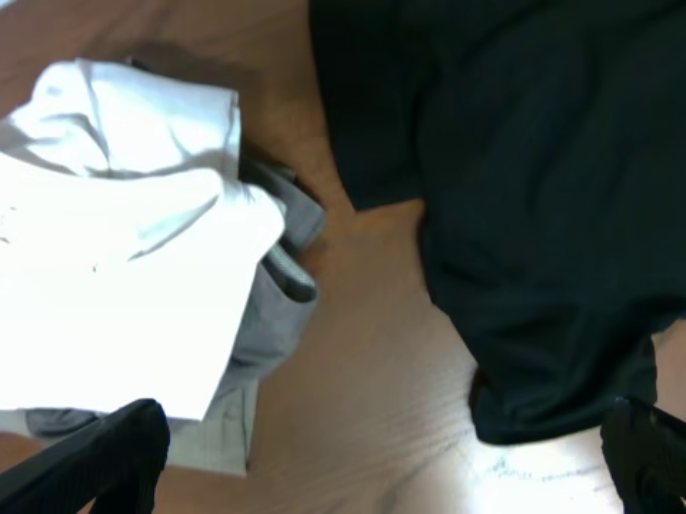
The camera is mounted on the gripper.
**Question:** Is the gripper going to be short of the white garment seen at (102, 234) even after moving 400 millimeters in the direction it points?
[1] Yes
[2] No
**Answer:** 2

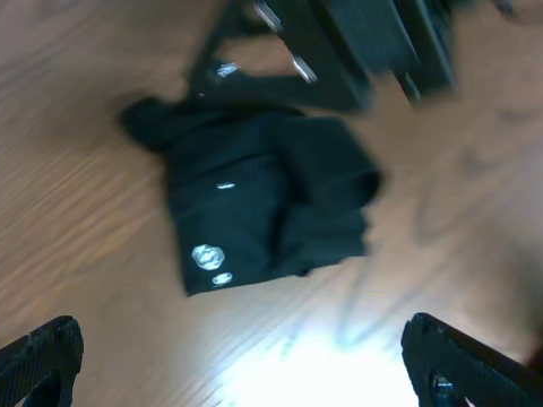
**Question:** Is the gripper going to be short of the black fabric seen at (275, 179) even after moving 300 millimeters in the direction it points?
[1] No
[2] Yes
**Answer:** 1

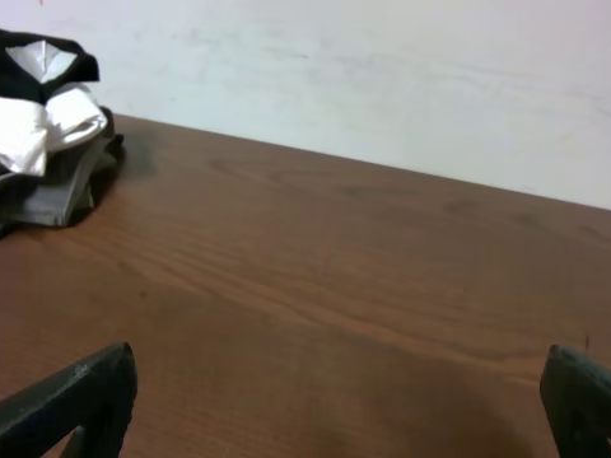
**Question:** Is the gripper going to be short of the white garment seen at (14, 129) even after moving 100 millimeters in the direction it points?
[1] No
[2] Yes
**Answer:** 2

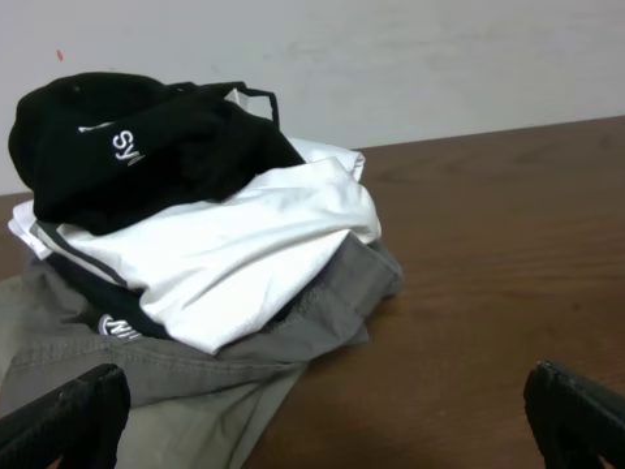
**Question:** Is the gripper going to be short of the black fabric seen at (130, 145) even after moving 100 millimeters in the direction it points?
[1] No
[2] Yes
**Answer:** 2

